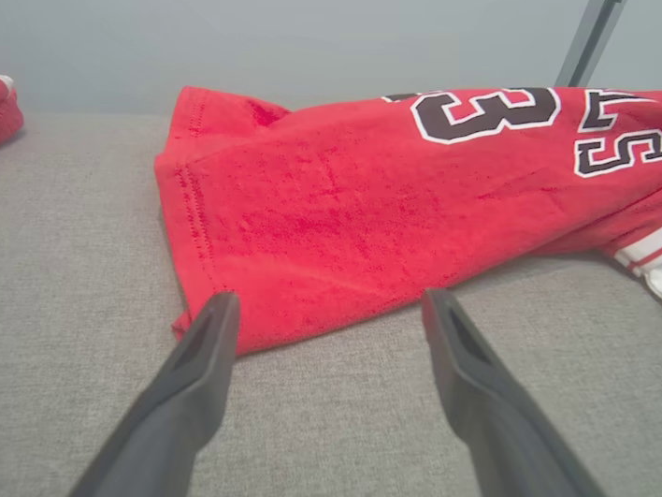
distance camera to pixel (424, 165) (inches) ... 9
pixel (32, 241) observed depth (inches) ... 9
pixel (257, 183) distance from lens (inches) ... 9
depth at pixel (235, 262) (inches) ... 9
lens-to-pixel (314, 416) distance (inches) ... 7
